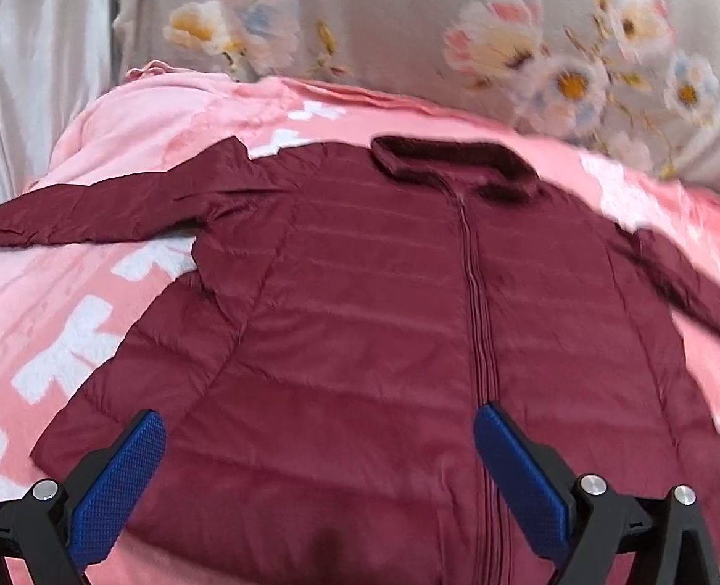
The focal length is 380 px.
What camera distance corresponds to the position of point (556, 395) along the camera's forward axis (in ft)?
0.749

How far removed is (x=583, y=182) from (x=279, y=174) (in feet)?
1.703

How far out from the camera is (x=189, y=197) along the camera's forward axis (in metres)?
0.371

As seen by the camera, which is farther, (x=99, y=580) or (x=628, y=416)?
(x=628, y=416)

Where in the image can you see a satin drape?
(9,81)

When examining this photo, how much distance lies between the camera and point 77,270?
0.303 metres

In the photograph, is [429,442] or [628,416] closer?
[429,442]

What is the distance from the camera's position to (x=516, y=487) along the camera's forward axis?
0.271 ft

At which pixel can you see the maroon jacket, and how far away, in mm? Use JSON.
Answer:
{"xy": [379, 327], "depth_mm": 266}

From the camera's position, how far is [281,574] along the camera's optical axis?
5.17 inches

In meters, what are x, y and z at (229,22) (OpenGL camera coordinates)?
(-0.238, 0.534, -0.575)

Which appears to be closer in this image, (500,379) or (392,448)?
(392,448)

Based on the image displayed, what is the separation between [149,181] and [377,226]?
0.307 m

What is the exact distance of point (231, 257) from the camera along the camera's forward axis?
310 millimetres

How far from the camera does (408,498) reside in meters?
0.165

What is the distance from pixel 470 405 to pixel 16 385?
0.331 meters

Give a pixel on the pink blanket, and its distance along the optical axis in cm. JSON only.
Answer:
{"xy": [9, 327], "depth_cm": 23.4}

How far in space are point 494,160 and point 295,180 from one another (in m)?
0.289

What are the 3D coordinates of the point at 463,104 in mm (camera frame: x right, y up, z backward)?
(208, 359, -651)

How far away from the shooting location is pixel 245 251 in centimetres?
32.3
